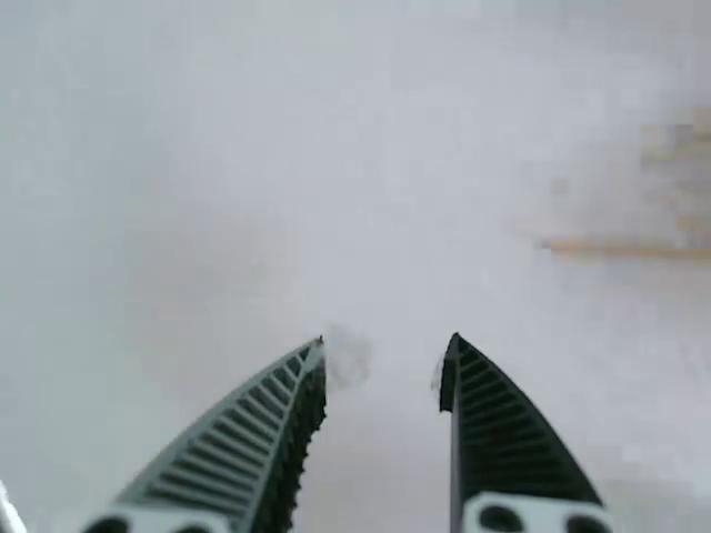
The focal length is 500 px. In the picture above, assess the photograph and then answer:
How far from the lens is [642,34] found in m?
0.205

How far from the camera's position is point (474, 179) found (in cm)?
23.8

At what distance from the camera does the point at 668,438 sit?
232mm

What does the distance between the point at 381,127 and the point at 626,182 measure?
0.113 m

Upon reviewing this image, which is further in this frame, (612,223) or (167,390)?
(167,390)

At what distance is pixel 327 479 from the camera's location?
11.76 inches

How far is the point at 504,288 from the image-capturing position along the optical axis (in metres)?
0.244

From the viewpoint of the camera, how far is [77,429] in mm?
366

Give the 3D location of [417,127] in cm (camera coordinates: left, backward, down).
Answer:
(-2.9, -24.1, -6.9)

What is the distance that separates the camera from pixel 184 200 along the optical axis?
0.959 feet

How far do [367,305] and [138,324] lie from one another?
15.7 cm

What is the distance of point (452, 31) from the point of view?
0.227 metres

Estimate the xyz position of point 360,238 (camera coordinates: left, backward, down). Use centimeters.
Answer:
(-0.2, -26.3, -1.7)

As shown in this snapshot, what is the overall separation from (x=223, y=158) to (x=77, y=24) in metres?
0.119

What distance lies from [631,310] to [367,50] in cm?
17.2

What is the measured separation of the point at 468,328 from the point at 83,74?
0.866 ft

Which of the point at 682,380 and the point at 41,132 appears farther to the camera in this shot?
the point at 41,132

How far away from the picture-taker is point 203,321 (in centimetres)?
30.7

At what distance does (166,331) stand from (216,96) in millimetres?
148

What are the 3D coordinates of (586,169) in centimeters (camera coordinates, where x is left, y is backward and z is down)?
(-10.1, -22.2, -4.4)
